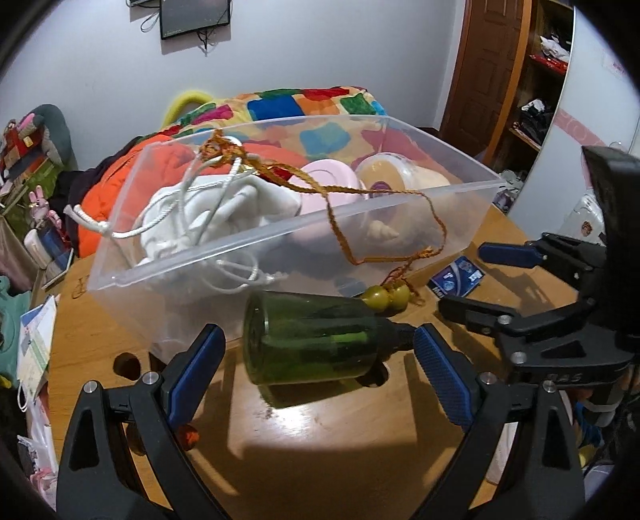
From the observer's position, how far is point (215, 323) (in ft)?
0.361

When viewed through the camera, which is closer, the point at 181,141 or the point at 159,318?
the point at 159,318

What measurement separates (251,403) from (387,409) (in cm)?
7.2

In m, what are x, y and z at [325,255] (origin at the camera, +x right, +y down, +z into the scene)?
(0.002, -0.001, 0.109)

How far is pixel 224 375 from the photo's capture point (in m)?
0.118

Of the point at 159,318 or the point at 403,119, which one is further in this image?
the point at 403,119

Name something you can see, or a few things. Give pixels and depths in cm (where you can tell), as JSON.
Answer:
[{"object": "pink case", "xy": [327, 180]}, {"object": "green bottle", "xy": [312, 340], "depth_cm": 9.1}, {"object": "white drawstring bag", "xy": [208, 211]}, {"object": "orange cord", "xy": [383, 216]}]

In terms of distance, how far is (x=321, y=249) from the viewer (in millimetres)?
104

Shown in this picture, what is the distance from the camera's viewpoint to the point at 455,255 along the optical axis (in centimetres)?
19.3

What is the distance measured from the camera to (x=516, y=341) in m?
0.085

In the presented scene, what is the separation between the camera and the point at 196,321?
0.101 metres

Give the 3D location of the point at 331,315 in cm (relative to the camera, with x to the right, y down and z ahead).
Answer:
(0.5, 2.4, 10.1)

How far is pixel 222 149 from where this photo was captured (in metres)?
0.080

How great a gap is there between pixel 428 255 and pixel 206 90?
1.625m

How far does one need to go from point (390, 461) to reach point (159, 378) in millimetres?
111

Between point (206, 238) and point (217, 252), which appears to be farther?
point (206, 238)

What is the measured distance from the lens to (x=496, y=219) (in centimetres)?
24.8

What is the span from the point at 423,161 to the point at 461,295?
140mm
